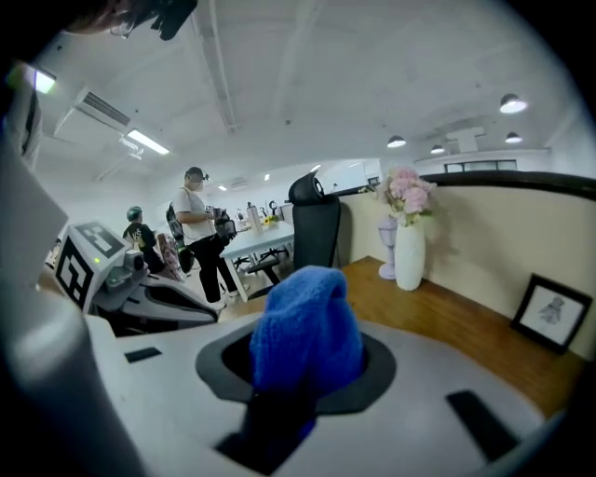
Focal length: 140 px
Prompt: When you look at this picture and think about how far things are from the camera, which would you say is nearer, the point at (382, 215) or the point at (382, 147)? Reply in plain English.
Response: Going with the point at (382, 215).

Prompt: How far off is the point at (335, 153) from the point at (261, 143)? Reply in plain English.
Response: Around 2.08 meters, point to point.

Prompt: Of the point at (261, 143) and the point at (372, 242), which is a longer way from the camera? Reply in plain English.
Response: Farther: the point at (261, 143)

Prompt: Tell me: the point at (335, 153) or the point at (276, 184), which is nearer the camera? Reply in plain English.
Response: The point at (335, 153) is the nearer one.

Prompt: Determine whether the point at (395, 144) is located at a distance greater than 2 meters from the camera. (Y/N)
Response: Y.

